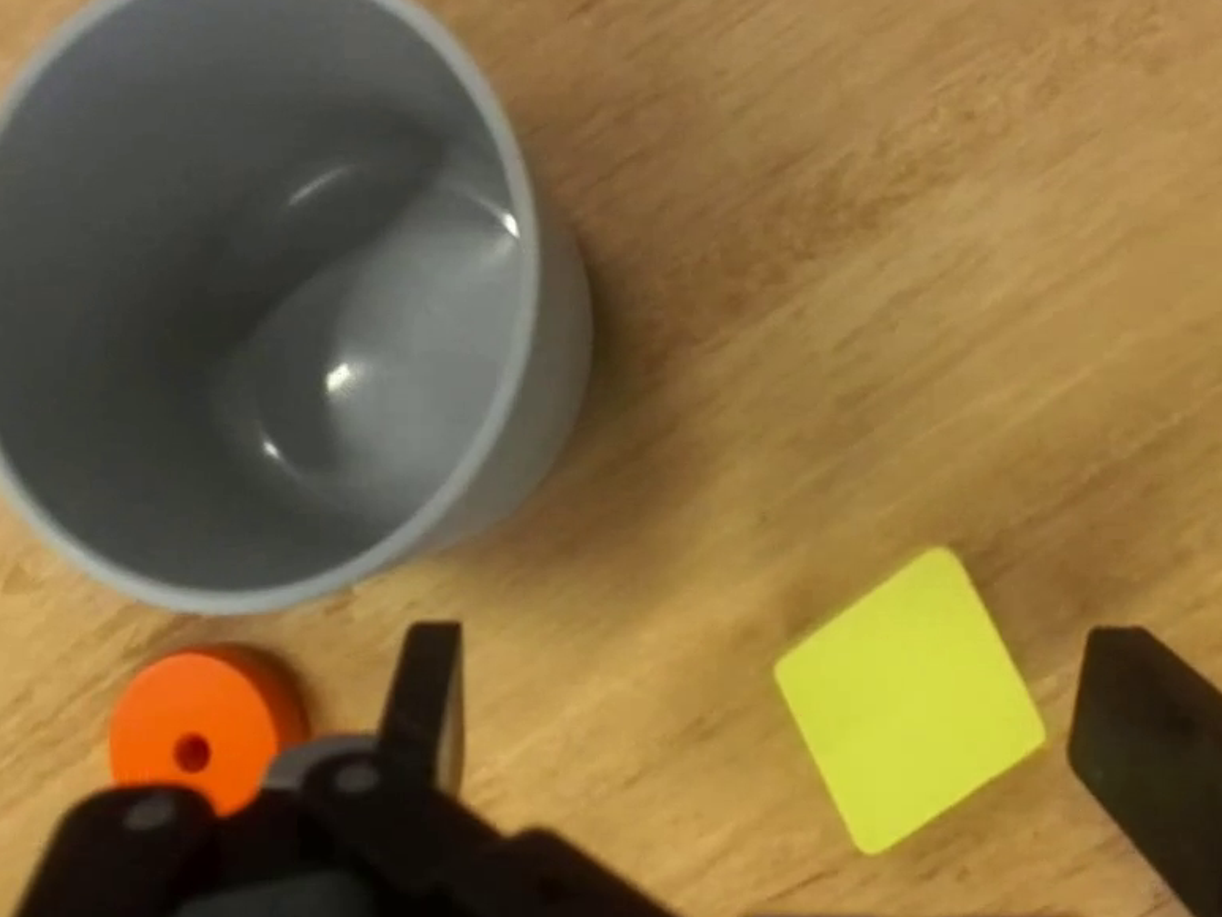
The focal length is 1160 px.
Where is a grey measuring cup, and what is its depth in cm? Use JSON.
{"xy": [247, 305], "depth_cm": 20.8}
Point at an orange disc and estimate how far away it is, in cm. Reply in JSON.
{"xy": [199, 726], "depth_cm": 20.7}
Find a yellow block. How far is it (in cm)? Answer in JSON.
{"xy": [911, 701], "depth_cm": 15.0}
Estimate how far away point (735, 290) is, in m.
0.190
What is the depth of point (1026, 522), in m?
0.178
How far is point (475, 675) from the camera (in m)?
0.203
